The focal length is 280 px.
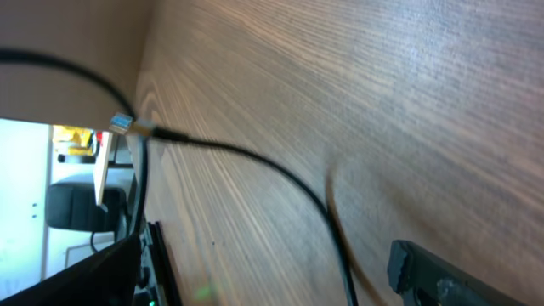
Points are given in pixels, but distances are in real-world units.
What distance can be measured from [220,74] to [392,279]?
27.2 centimetres

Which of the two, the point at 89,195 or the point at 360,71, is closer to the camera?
the point at 360,71

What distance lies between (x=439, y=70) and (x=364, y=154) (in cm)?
5.8

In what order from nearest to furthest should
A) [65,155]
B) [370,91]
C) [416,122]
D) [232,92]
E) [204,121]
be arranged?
[416,122] < [370,91] < [232,92] < [204,121] < [65,155]

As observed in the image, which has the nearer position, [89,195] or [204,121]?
[204,121]

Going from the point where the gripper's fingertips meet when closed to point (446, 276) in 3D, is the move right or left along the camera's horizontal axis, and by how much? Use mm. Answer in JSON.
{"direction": "right", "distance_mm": 45}

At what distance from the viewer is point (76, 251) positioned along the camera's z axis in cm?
272.5

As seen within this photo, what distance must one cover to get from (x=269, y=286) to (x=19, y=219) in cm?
306.4

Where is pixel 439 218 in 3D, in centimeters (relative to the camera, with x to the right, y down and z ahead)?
(8.1, 3.1, 13.0)

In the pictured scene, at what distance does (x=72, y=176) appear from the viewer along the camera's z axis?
2357mm

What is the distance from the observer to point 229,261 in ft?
0.927

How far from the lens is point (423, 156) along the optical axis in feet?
0.452

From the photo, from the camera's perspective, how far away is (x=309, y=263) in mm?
194

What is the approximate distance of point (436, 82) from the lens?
13.5 cm

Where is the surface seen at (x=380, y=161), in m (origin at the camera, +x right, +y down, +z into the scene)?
(0.063, 0.005, 0.157)

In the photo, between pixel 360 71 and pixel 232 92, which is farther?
pixel 232 92

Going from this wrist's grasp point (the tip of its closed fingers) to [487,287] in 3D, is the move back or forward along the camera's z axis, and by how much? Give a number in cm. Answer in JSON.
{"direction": "back", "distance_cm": 3.1}

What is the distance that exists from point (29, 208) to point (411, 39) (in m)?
3.110

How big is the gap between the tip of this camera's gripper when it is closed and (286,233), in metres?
0.125

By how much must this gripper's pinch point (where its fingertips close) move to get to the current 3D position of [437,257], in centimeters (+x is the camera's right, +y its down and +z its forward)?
(4.8, -0.4, -1.6)

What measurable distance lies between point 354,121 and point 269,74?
10.5cm

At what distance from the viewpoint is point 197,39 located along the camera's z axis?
0.388 meters

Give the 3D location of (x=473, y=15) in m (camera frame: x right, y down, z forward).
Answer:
(0.093, -0.062, 0.125)

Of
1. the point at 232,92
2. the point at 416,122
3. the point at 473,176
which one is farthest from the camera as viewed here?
the point at 232,92

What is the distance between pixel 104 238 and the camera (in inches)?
101.21

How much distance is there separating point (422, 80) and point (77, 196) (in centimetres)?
265.5

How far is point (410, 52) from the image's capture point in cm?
14.7
